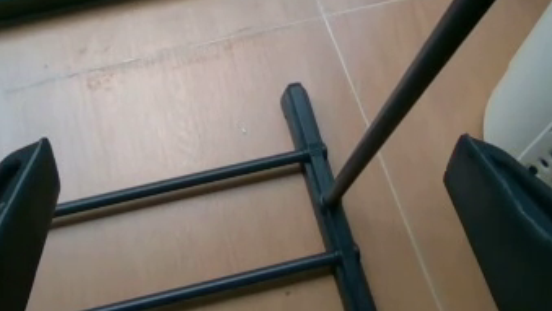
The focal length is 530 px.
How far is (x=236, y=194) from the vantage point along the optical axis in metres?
0.811

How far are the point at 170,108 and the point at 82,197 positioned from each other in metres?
0.200

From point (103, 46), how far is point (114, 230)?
1.060 feet

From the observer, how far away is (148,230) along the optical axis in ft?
2.539

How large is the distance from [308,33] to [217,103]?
8.13 inches

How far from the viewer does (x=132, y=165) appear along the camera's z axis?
812 mm

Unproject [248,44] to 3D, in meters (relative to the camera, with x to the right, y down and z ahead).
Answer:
(-0.050, -0.188, 0.915)

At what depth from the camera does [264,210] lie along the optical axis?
0.806 meters

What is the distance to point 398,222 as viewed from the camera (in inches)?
32.03

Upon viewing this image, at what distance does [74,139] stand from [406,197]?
52.4 cm

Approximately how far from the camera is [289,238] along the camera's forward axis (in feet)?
2.601

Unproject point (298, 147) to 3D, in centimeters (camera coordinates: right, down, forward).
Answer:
(3.3, -1.2, 84.3)

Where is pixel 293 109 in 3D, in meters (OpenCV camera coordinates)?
(0.025, -0.071, 0.852)

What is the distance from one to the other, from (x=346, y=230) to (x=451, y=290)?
16.8 cm

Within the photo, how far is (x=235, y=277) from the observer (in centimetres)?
74.7

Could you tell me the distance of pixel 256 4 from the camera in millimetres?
943

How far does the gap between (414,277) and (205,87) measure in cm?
43.6

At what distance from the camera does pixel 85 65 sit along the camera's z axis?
86.8 centimetres
